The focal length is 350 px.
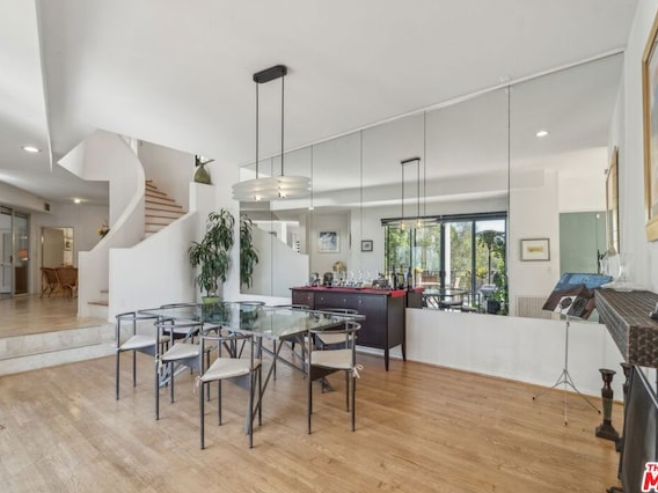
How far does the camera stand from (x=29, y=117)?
373 centimetres

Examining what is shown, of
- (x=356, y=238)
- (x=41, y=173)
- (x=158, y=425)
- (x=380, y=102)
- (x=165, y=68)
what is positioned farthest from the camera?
(x=41, y=173)

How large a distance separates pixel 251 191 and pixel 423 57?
6.31 feet

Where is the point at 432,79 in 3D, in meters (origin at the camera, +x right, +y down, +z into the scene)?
(1.02, -1.65, 3.41)

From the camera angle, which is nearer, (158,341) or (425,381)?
(158,341)

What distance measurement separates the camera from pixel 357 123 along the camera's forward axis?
180 inches

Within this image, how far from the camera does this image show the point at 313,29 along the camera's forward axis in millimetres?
2626

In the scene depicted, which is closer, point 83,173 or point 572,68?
point 572,68

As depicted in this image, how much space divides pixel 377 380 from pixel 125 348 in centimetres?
249

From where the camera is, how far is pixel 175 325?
116 inches

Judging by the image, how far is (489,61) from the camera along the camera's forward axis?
10.2 ft

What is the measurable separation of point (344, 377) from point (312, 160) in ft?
10.7

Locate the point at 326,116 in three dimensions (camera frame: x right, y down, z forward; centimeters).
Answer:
(-4, -163, 432)

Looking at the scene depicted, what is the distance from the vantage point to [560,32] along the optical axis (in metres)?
2.71

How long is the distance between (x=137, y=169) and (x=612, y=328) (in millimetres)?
8094

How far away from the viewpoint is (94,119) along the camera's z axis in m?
4.27

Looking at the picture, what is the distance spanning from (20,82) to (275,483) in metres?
3.80

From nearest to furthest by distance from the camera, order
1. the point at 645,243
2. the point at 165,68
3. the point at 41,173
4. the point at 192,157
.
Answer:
the point at 645,243 → the point at 165,68 → the point at 41,173 → the point at 192,157

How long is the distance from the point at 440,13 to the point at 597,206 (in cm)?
236

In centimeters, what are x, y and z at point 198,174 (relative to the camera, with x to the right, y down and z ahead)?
(-246, -137, 653)

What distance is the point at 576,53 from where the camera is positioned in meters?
3.00

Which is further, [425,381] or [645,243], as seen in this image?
[425,381]

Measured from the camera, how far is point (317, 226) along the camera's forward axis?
17.7ft
